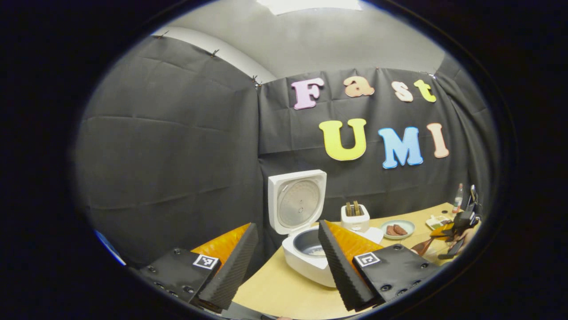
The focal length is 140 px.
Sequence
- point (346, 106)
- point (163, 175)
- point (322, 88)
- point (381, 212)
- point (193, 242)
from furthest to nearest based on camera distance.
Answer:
point (322, 88) → point (346, 106) → point (381, 212) → point (193, 242) → point (163, 175)

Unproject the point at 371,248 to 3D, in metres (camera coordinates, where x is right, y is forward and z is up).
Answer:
(0.068, 0.075, -0.077)

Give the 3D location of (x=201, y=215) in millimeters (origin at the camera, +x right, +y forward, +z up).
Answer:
(-484, 669, -358)

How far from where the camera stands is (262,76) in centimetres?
253.6

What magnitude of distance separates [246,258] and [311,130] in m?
1.069

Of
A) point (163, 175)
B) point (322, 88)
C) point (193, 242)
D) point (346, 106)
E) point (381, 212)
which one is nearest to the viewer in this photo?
point (163, 175)

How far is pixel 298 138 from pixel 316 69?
7.863ft

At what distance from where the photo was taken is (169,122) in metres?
0.519

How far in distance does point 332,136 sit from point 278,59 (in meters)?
2.531

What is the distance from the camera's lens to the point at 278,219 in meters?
0.487

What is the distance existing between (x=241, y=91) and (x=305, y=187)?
114.3 cm

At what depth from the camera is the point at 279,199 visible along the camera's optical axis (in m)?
0.469

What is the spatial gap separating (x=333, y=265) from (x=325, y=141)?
0.998 metres

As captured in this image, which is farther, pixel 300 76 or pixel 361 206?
pixel 300 76

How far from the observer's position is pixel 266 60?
2268mm

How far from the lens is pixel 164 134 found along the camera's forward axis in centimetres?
49.4

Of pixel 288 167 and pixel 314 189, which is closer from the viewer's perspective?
pixel 314 189

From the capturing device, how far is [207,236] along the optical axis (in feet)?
2.197

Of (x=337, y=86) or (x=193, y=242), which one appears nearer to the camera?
(x=193, y=242)

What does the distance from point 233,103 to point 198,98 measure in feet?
1.185

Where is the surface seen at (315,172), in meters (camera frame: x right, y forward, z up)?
(0.120, 0.528, -0.047)

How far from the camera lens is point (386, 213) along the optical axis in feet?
2.445

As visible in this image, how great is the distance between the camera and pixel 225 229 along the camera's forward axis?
31.65 inches
